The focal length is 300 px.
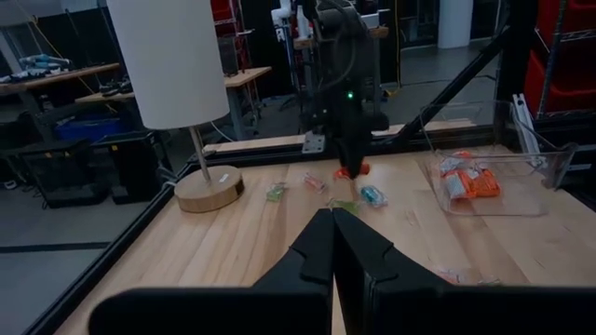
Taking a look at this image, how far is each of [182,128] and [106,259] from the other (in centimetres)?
348.0

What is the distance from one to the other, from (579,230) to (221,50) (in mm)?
3046

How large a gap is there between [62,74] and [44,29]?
0.94 m

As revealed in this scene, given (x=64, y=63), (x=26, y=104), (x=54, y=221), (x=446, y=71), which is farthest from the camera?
(x=446, y=71)

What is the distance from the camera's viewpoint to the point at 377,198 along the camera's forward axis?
1.716 ft

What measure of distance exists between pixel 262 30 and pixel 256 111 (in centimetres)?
92.1

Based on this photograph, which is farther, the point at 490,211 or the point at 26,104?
the point at 26,104

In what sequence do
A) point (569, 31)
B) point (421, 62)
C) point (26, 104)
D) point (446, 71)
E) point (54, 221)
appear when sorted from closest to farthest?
1. point (569, 31)
2. point (54, 221)
3. point (26, 104)
4. point (446, 71)
5. point (421, 62)

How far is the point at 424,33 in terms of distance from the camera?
4.83 metres

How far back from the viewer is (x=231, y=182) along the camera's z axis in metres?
0.60

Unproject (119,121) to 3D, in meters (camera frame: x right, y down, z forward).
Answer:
(-1.658, -0.449, 2.754)

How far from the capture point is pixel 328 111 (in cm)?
45.5

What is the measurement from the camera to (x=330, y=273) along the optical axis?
2.47 inches

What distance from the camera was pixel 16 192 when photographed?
116.68 inches

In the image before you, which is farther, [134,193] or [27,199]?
[27,199]

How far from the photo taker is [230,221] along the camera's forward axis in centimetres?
53.8

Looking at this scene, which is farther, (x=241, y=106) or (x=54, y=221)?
(x=241, y=106)

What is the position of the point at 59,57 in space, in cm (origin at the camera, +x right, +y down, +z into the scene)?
(-273.0, -128.2, 338.2)

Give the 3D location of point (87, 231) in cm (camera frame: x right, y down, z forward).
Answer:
(-152.4, 43.8, 213.8)

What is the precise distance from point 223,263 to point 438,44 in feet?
17.47

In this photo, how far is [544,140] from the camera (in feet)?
1.65

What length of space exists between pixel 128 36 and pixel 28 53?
13.762 feet

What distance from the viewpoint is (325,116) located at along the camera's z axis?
1.517 ft
